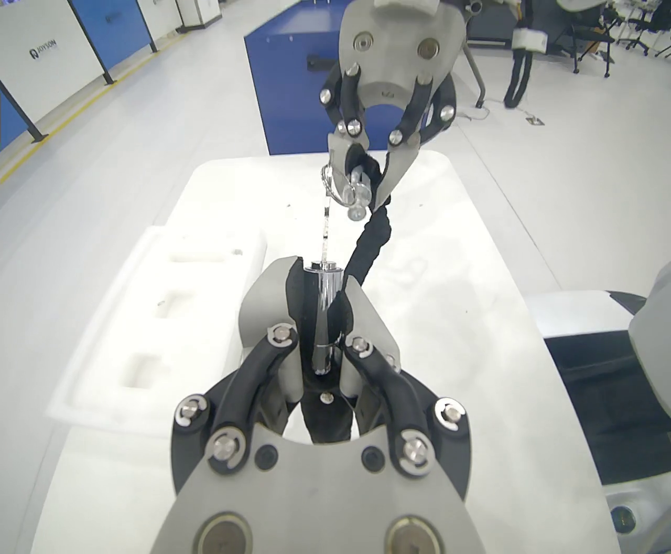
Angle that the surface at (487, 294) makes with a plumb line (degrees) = 90
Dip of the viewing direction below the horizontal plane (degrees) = 53
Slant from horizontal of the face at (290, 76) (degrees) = 86
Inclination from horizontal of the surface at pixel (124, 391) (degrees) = 9
